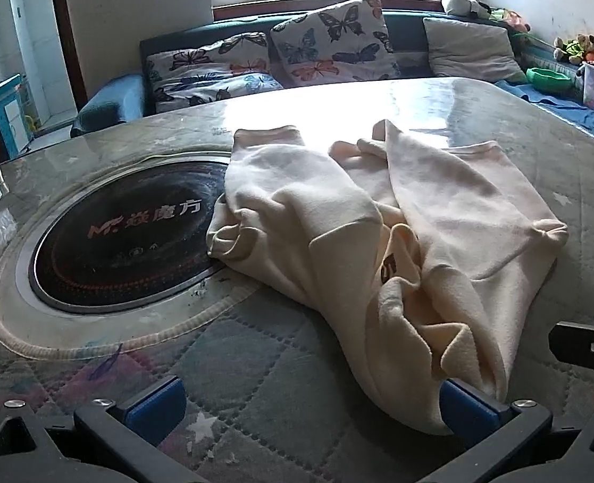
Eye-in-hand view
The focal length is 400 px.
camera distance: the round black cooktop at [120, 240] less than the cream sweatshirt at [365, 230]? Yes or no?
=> No
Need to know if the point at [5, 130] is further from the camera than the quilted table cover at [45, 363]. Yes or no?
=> Yes
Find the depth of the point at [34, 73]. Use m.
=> 3.294 m
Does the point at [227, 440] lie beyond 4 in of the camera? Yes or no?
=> Yes
